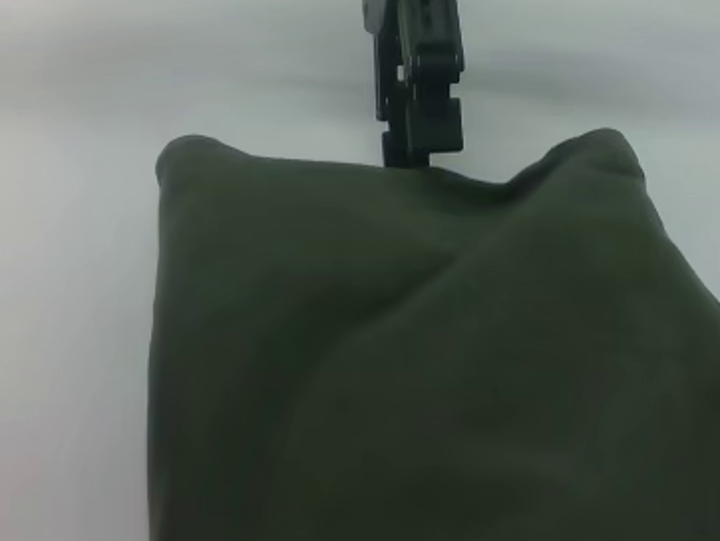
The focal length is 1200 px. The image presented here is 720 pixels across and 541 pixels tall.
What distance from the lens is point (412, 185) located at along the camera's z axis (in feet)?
1.50

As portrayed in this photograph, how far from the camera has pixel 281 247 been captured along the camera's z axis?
40.3 cm

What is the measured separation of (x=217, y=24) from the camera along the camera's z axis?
62.3cm

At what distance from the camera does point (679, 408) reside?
1.208 ft

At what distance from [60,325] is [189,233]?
1.98 inches

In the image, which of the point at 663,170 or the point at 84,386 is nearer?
the point at 84,386

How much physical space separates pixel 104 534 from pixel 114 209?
164mm

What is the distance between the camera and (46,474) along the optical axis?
34.1 centimetres

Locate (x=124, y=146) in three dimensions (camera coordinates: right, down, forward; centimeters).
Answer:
(-9.7, -5.1, 50.2)

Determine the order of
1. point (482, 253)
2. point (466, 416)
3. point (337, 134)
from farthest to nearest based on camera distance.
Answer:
point (337, 134)
point (482, 253)
point (466, 416)

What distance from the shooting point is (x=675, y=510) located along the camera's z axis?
1.094ft

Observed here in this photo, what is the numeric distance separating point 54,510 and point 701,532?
0.17 metres

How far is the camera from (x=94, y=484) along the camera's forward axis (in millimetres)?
340

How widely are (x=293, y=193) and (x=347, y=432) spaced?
11.6 cm

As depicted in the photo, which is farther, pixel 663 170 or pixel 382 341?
pixel 663 170

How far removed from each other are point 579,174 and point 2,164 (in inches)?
8.71

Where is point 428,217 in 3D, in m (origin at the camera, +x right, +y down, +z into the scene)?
(0.025, -0.019, 0.438)

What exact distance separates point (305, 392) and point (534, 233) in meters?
0.11

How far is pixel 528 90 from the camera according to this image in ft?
2.00

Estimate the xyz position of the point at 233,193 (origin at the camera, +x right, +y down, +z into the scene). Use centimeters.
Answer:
(-4.5, -2.7, 43.0)

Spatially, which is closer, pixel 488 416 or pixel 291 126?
pixel 488 416

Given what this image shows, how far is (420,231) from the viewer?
42.6cm

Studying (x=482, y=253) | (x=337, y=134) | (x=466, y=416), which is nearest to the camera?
(x=466, y=416)
